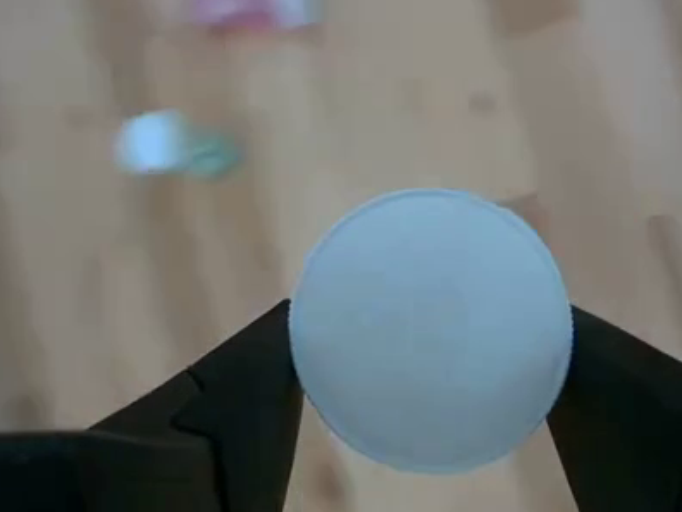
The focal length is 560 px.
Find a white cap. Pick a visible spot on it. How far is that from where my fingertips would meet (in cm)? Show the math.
Where the fingertips would meet: pixel (415, 325), depth ≈ 11.0 cm
White cap: pixel (433, 311), depth ≈ 8.5 cm
Ahead = object depth - fingertip depth = 8.5 - 11.0 = -2.5 cm
Right of the fingertips ≈ 0.0 cm
Down from the fingertips ≈ -0.6 cm
Distance = √(ahead² + right² + down²) = √((-2.5)² + 0.0² + (-0.6)²) = 2.6 cm
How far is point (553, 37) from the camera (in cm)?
26.4
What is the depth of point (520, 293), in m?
0.084
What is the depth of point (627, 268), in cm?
25.7
